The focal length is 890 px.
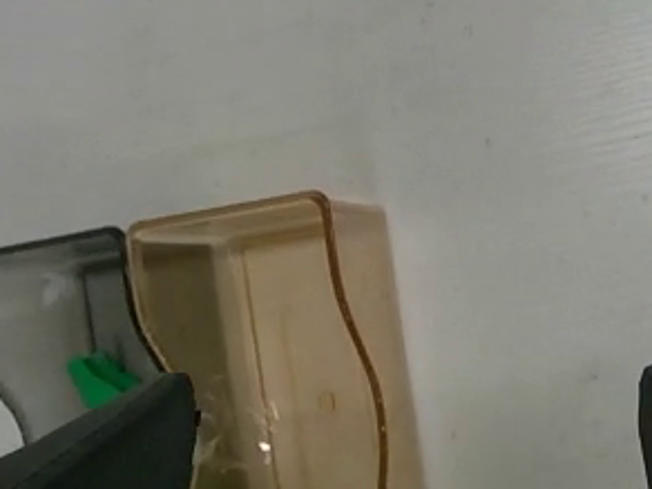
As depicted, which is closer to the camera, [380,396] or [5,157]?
[380,396]

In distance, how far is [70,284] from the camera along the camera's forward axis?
0.41 metres

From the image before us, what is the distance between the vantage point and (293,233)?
14.65 inches

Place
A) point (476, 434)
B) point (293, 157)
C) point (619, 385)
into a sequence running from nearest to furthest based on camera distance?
point (619, 385) → point (476, 434) → point (293, 157)

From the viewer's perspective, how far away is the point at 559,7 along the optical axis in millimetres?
327

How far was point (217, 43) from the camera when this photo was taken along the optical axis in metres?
0.39

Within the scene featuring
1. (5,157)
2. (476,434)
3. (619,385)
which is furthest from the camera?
(5,157)

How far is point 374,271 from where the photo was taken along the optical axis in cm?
35.8

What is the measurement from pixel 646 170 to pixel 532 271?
0.06 m

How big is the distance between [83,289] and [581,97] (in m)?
0.23

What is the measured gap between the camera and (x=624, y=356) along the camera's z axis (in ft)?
1.04

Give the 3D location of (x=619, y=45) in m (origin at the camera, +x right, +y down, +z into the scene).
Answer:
(0.109, -0.074, 0.318)

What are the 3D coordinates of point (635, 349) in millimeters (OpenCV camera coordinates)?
(115, 39, 317)

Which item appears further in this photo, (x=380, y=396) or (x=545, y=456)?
(x=380, y=396)

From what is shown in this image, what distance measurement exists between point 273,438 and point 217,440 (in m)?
0.03

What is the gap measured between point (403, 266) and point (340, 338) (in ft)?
0.13

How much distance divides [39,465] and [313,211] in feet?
0.88

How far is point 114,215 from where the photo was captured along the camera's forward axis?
1.336 ft

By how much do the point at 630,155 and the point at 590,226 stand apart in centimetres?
3.0

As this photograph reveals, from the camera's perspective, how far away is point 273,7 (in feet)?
1.23

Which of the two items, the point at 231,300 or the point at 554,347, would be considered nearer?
the point at 554,347

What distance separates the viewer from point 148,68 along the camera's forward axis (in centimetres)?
39.9

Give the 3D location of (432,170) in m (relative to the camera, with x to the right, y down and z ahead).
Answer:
(0.042, -0.029, 0.348)
